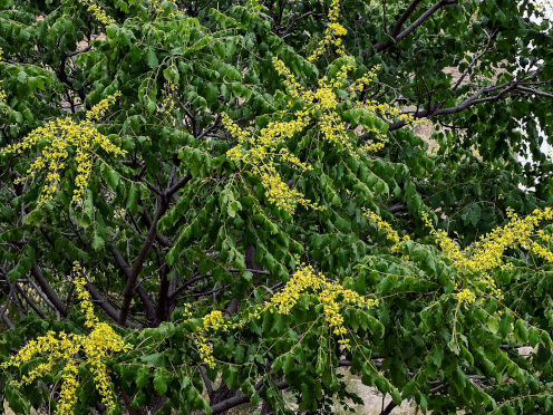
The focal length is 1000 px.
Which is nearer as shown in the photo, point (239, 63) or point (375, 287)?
point (375, 287)

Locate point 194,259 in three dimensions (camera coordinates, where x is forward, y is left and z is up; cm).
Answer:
(379, 31, -20)

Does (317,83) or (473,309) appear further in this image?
(317,83)

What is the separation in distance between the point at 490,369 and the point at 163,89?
1443 mm

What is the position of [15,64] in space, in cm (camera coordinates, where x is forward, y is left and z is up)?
(357, 96, 53)

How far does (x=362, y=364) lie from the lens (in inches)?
116

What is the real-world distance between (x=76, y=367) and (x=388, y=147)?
1941 mm

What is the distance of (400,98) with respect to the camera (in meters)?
5.22

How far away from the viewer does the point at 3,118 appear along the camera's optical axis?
135 inches

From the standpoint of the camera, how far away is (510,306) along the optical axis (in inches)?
133

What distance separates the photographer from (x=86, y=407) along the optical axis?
3.47 m

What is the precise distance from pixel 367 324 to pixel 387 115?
5.73ft

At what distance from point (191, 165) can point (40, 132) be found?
0.51 m

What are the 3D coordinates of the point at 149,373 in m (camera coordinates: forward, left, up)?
(3.32, 0.43, -0.55)

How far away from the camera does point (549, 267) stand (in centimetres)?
342

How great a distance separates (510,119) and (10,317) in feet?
9.48

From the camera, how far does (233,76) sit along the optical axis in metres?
3.25

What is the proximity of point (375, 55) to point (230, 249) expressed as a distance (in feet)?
7.60

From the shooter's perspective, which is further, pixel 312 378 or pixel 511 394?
pixel 511 394

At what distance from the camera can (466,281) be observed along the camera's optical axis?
9.69 ft

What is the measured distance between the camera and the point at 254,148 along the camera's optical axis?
3082 millimetres
